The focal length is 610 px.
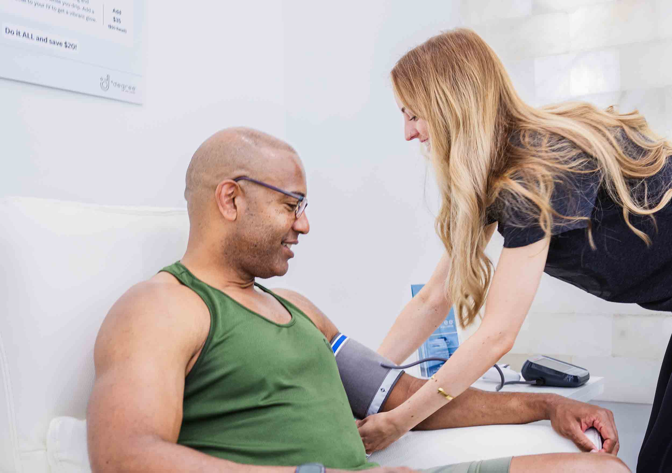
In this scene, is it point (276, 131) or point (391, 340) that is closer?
point (391, 340)

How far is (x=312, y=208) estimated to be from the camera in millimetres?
2361

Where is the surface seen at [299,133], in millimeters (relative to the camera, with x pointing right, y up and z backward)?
(-138, 391, -2328)

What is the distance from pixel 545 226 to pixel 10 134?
112 cm

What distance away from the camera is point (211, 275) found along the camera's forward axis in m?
1.17

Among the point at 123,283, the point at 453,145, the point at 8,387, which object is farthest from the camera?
the point at 453,145

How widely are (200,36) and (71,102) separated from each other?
1.88 ft

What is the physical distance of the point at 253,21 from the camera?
2.12m

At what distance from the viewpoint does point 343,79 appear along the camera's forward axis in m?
2.39

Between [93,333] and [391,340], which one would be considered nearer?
[93,333]

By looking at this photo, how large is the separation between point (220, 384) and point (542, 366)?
104 centimetres

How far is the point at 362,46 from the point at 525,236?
139 cm

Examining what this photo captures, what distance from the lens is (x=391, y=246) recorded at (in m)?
2.40

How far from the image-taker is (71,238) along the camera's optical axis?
1.08 metres

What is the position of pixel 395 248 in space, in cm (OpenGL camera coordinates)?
(23, -5, -241)

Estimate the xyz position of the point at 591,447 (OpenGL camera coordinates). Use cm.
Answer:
(50, -41, -120)

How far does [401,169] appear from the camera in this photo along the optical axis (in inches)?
95.3

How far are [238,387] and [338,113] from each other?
5.09ft

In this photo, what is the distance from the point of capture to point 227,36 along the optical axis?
6.48 ft

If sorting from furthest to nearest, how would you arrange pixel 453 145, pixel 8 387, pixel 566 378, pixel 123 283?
pixel 566 378
pixel 453 145
pixel 123 283
pixel 8 387

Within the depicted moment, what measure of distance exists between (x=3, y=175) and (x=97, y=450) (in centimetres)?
70

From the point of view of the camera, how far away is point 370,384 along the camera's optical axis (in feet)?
4.54
